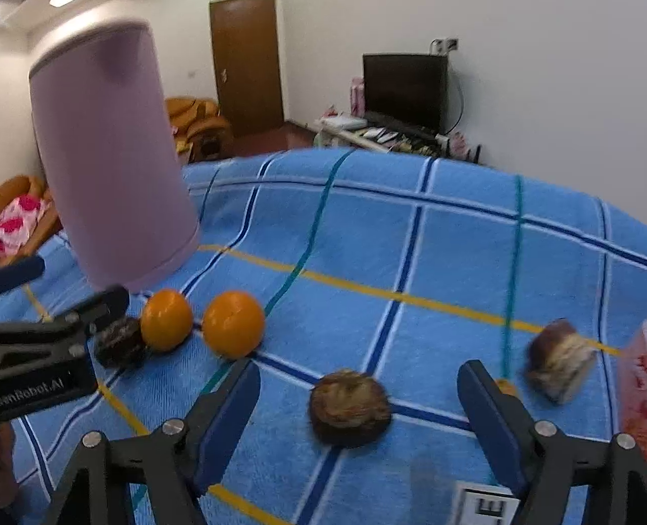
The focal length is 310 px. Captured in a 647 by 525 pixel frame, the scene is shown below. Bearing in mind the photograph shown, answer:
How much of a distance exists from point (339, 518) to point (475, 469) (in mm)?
67

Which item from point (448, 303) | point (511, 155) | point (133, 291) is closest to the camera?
point (448, 303)

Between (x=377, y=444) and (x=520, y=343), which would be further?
(x=520, y=343)

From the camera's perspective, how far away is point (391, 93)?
167.5 cm

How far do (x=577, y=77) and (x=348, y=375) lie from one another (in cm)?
136.1

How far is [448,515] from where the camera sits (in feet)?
0.302

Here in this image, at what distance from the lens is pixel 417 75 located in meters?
1.415

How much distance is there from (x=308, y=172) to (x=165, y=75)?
4291 millimetres

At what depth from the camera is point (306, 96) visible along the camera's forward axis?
10.865 ft

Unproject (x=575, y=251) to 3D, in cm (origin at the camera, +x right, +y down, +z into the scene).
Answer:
(18.4, -1.1, 17.4)

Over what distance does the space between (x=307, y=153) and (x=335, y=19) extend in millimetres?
2817

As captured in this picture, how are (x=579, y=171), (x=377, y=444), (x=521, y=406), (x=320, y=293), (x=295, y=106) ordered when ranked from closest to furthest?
(x=521, y=406) < (x=377, y=444) < (x=320, y=293) < (x=579, y=171) < (x=295, y=106)

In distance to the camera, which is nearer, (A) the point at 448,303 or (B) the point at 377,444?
(B) the point at 377,444

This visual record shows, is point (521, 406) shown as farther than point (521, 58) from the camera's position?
No

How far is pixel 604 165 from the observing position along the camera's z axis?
76.6 cm

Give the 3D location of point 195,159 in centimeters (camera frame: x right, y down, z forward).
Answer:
(-132.9, -105.6, 287.5)

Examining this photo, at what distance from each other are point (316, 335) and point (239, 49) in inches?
174.36

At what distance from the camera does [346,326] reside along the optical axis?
190 mm

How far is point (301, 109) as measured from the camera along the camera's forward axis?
140.27 inches

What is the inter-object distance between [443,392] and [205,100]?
13.125ft

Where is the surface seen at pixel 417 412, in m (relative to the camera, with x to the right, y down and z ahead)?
(0.047, 0.076, 0.139)

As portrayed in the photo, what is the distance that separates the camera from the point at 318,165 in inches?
10.77

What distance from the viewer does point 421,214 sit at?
0.224 metres
